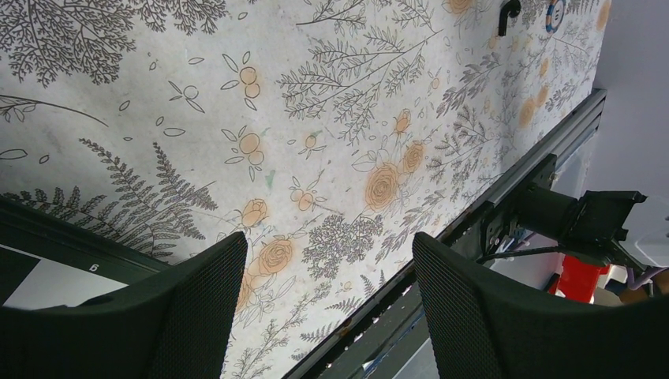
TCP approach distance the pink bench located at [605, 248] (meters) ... Pink bench not visible.
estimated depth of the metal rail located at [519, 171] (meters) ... 0.466
